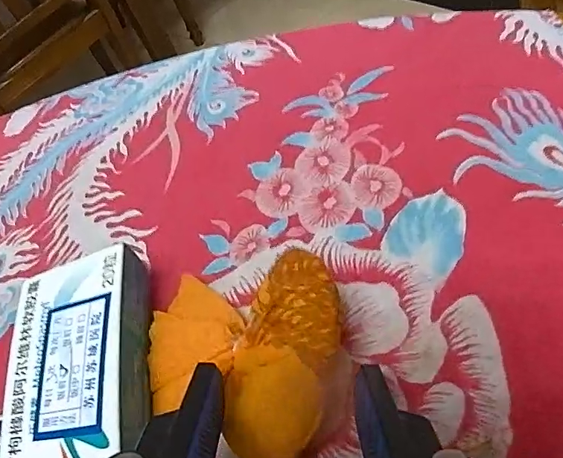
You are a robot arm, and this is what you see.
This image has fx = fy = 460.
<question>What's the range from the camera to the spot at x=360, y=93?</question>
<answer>Roughly 20.7 centimeters.</answer>
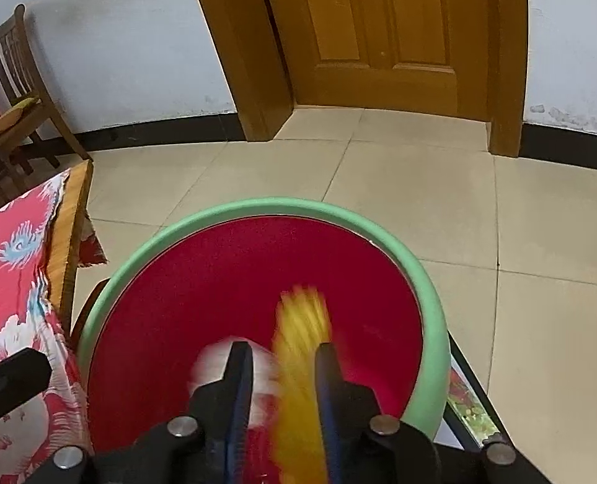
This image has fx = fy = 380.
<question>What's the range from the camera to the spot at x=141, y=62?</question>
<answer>Roughly 131.9 centimeters.</answer>
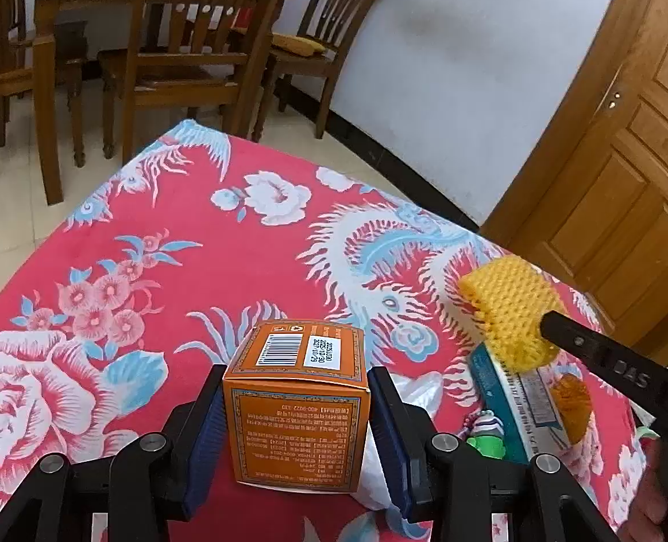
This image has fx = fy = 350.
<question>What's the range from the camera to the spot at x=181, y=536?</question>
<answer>Roughly 10.5 centimeters.</answer>
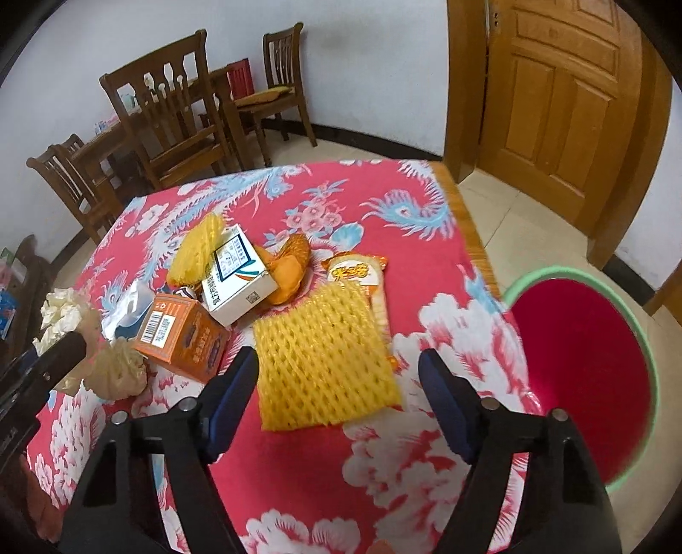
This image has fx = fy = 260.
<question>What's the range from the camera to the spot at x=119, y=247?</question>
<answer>Roughly 29.8 centimeters.</answer>
